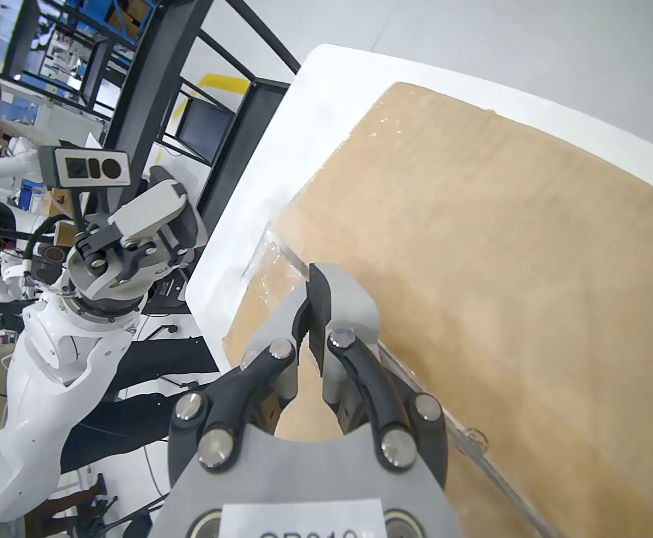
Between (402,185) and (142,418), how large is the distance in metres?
0.946

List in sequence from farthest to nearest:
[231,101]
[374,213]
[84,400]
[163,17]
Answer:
1. [231,101]
2. [163,17]
3. [84,400]
4. [374,213]

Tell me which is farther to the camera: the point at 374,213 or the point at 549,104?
the point at 549,104

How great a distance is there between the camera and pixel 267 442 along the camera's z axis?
6.0cm

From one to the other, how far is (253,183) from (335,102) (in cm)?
20.6

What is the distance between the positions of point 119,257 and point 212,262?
1.155 feet

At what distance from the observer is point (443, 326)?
0.110 meters

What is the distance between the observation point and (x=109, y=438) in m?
0.630

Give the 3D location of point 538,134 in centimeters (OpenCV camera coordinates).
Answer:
(9.7, -6.1, 9.9)

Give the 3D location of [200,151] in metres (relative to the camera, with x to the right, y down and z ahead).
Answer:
(-0.728, -0.751, 1.481)

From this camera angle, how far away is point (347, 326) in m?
0.090

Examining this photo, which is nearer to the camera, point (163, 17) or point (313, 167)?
point (313, 167)

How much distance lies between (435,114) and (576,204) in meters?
0.078

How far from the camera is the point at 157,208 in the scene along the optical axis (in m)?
0.157

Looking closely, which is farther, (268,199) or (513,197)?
(268,199)

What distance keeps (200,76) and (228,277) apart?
2.298 meters

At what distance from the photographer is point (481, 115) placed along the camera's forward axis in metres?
0.113

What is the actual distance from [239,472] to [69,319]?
0.888ft

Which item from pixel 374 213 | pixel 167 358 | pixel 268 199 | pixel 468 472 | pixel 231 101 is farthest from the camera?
pixel 231 101

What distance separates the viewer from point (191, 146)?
60.98 inches

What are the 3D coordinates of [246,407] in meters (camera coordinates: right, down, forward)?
(-0.020, 0.037, 0.068)

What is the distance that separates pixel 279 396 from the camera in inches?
3.18

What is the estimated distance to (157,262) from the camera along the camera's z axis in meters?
0.201
